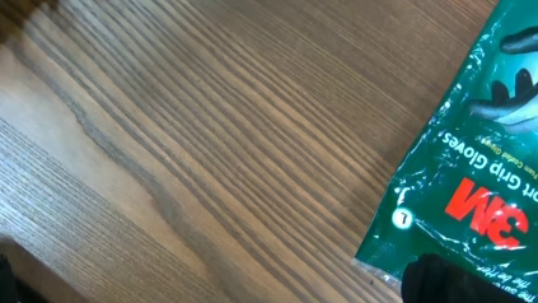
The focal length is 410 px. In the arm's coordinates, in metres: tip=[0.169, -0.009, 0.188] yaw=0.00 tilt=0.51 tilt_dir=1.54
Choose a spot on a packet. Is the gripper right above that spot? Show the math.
Packet: at (499, 186)
Going straight down, the gripper lands at: (209, 192)
Gap right in the picture ≈ 0.201 m
Gap up in the picture ≈ 0.007 m
Picture right, in the arm's axes = (cos(yaw), sin(yaw)) = (cos(0.00), sin(0.00)) = (1.000, 0.000)
Picture up, in the arm's axes = (-sin(yaw), cos(yaw)) = (0.000, 1.000)
Move = gap right × picture right + gap up × picture up = 0.201 × (1.000, 0.000) + 0.007 × (0.000, 1.000) = (0.201, 0.007) m
Goal = tip + move = (0.169, -0.009) + (0.201, 0.007) = (0.370, -0.002) m
Length of the move = √(0.201² + 0.007²) = 0.201 m
Lined up (within 0.02 m)? 0.201 ≥ 0.02, so no
